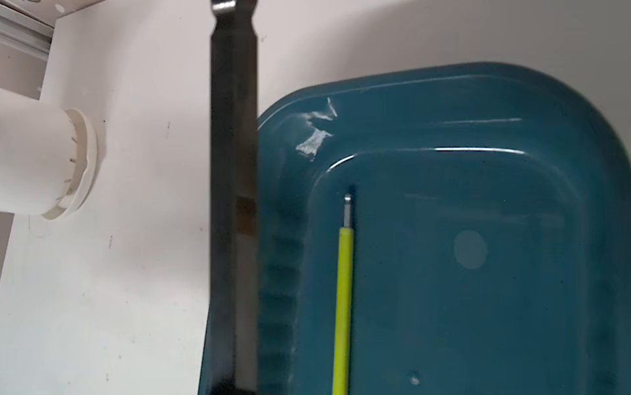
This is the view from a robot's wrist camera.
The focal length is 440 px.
### Tell me how far into the scene the spot at pixel column 127, row 351 sits, measured from the camera. I need it in millimetres.
353 millimeters

### Answer this for the image: the spot at pixel column 388, row 29 closer to the camera than the spot at pixel column 101, row 290? True or false?
true

### How far away from the viewer does the spot at pixel column 588, row 378 sit (millimetres)?
205 millimeters

### Give me the depth of the spot at pixel column 482, row 306. I need it in millimetres.
228 millimeters

### Which of these two is further from the camera: the spot at pixel column 80, row 261, the spot at pixel column 241, row 1?
the spot at pixel column 80, row 261

